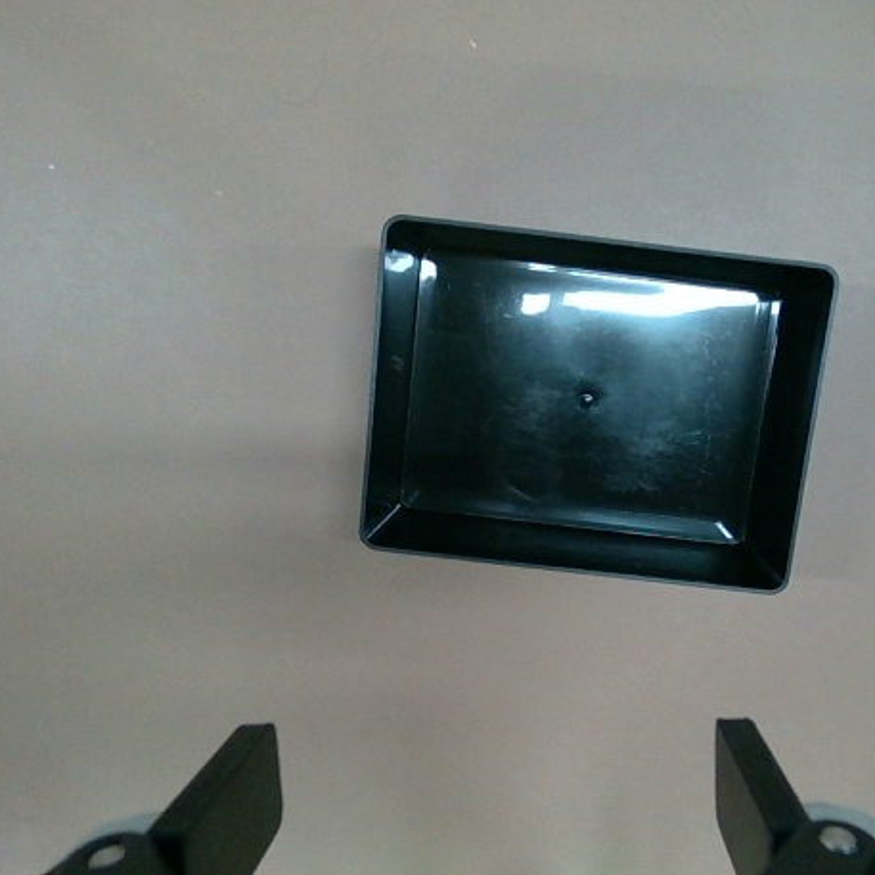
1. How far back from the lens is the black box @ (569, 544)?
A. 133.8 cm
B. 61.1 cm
B
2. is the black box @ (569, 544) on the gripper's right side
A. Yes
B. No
A
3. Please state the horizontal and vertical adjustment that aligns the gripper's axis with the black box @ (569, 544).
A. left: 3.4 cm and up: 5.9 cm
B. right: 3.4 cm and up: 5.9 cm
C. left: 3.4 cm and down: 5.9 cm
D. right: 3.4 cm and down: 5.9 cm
D
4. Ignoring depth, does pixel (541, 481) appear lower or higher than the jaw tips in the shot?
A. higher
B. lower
A
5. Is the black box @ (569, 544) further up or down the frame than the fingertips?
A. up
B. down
A
